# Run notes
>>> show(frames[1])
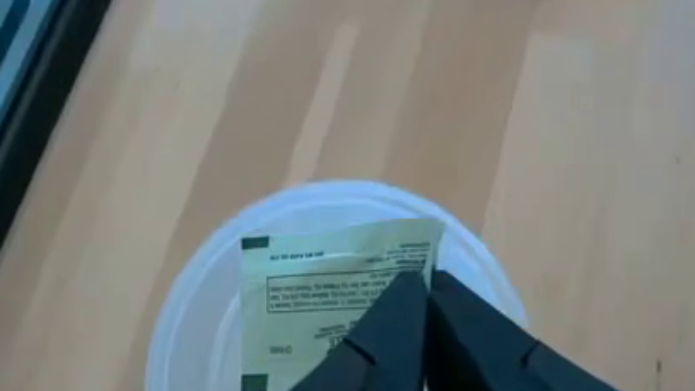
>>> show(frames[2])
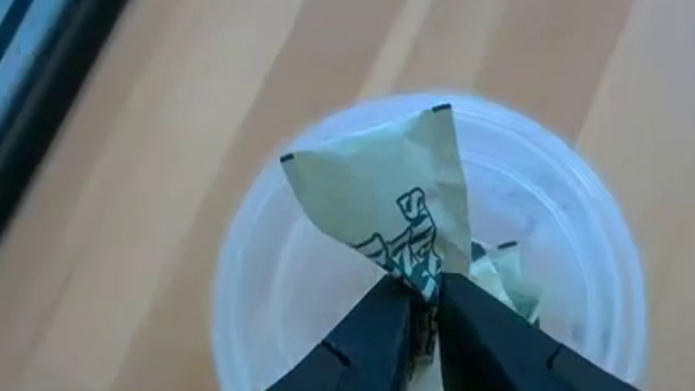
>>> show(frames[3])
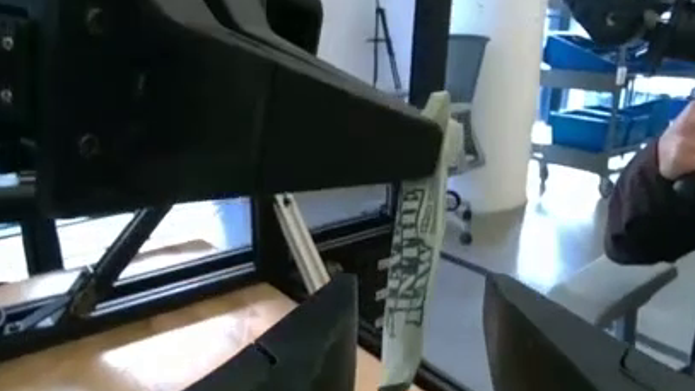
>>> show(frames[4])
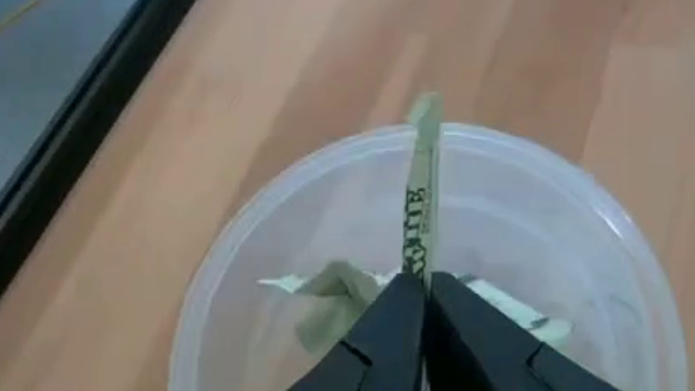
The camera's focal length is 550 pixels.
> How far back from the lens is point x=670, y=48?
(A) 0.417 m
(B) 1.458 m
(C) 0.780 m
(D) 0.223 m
(D)
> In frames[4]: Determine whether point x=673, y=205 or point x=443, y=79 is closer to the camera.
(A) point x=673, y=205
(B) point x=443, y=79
(A)
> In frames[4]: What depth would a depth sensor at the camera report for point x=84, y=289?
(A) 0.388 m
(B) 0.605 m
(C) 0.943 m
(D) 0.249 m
(D)
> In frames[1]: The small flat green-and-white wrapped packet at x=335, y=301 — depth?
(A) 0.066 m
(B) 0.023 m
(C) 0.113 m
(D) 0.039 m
(C)
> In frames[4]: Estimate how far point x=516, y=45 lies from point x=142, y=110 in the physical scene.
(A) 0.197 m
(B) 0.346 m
(A)
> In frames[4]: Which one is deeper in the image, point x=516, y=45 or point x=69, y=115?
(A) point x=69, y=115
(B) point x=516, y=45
(A)
